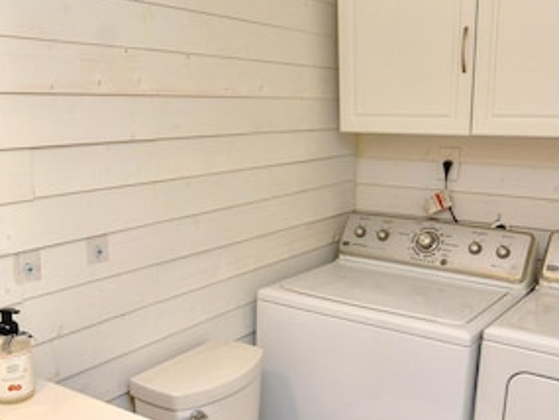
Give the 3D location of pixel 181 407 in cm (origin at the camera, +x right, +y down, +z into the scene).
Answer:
(-25, 50, 165)

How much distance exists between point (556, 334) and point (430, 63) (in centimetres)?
97

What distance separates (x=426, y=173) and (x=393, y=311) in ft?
2.67

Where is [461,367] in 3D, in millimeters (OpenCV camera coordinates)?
(498, 436, 1832)

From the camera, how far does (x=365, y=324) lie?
6.51ft

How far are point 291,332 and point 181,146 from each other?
0.70 meters

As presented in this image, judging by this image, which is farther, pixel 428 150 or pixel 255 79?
pixel 428 150

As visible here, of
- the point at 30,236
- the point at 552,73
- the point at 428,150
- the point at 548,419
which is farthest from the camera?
the point at 428,150

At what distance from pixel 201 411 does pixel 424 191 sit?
4.50ft

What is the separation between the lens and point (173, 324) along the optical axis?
6.26 ft

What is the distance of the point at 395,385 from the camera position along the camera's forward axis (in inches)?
76.7

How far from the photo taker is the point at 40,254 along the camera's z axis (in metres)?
1.49

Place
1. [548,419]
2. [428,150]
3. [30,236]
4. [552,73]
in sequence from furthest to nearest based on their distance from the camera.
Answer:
1. [428,150]
2. [552,73]
3. [548,419]
4. [30,236]

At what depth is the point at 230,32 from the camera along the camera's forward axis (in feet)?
6.66

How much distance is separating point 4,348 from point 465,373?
1204 mm

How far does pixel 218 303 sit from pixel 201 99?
2.06 feet

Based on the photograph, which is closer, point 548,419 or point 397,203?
point 548,419

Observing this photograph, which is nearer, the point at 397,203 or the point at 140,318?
the point at 140,318

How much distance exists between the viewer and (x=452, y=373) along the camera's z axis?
185cm

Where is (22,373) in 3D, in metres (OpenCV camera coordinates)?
(-0.53, 0.34, 1.33)

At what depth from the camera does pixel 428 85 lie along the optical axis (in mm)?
2304

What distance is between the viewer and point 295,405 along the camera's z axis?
2.16 meters

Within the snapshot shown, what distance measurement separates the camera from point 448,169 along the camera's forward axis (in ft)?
8.55
